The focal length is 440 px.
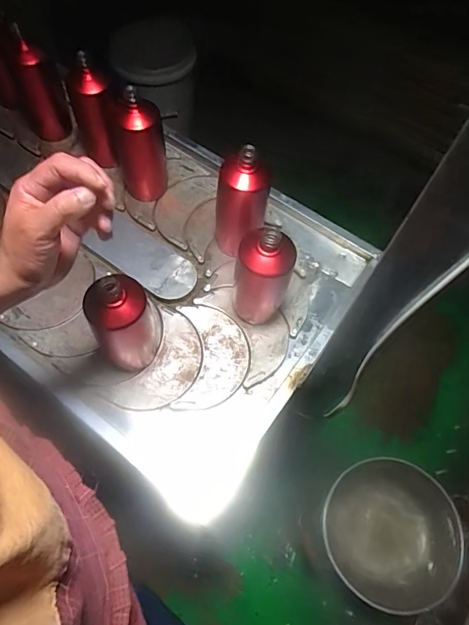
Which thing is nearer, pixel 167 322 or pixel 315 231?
pixel 167 322

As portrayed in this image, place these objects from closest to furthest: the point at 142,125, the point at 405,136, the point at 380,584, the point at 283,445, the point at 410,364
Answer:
the point at 142,125, the point at 380,584, the point at 283,445, the point at 410,364, the point at 405,136

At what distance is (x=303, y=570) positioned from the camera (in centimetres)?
115.4

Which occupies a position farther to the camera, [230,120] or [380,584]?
[230,120]

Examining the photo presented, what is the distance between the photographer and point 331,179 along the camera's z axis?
2.096 meters

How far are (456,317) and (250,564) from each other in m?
0.997

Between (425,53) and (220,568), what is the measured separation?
1627 mm

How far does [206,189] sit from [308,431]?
0.795m

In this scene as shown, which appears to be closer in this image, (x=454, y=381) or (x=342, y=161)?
(x=454, y=381)

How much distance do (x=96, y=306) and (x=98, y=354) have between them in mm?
181

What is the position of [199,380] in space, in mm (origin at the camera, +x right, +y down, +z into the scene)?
(-55, 105, 689)

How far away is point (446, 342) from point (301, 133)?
1087 millimetres

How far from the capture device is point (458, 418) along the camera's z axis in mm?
1557

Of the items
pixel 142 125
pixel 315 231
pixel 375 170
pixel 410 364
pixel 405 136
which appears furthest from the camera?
pixel 375 170

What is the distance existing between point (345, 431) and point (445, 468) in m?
0.521

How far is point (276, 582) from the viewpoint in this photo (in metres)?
1.138

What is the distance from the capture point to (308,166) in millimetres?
2104

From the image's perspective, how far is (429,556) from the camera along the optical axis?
105.5 cm

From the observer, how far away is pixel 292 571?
45.11 inches

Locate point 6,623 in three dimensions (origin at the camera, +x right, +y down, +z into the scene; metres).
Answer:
(-0.113, 0.155, 0.221)

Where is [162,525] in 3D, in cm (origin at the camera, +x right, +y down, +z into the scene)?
(-19.2, 56.7, 118.0)

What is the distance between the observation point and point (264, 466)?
1282mm

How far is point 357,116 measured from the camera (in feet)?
5.858
